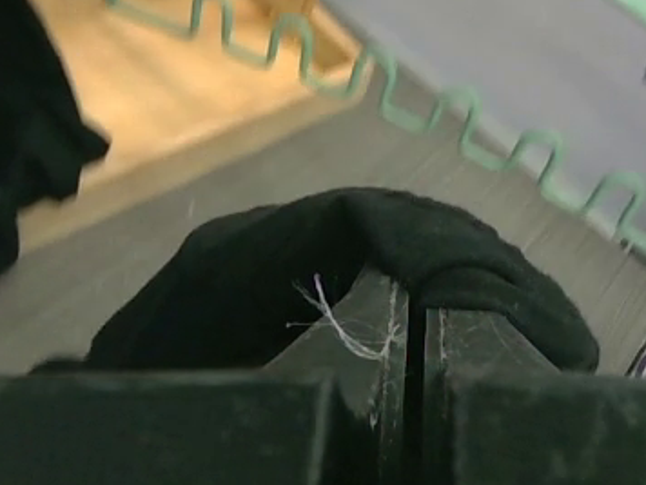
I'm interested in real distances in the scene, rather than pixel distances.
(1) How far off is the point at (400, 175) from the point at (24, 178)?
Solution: 0.358 meters.
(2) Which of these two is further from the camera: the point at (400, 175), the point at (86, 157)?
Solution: The point at (400, 175).
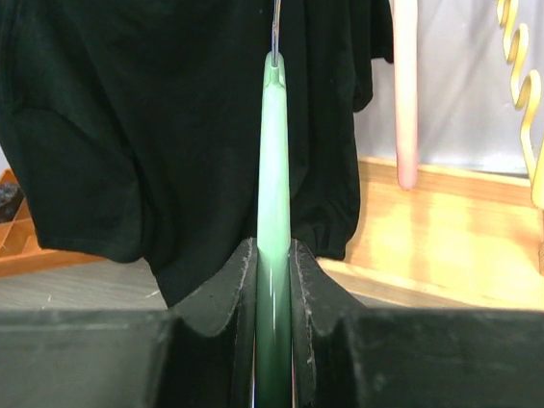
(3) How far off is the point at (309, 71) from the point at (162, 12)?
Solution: 0.185 meters.
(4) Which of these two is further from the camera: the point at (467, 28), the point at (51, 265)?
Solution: The point at (51, 265).
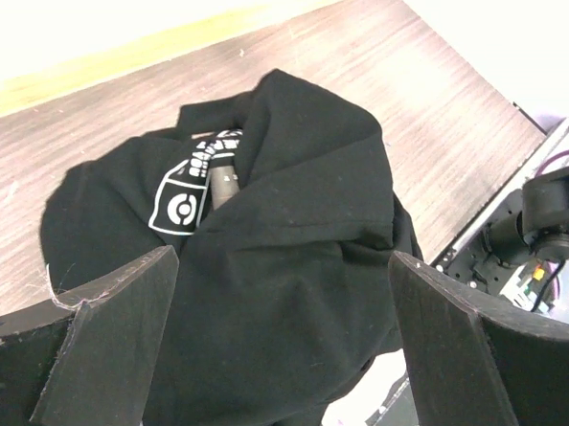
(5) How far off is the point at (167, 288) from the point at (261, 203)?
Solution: 0.086 meters.
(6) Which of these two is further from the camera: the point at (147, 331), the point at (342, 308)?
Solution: The point at (342, 308).
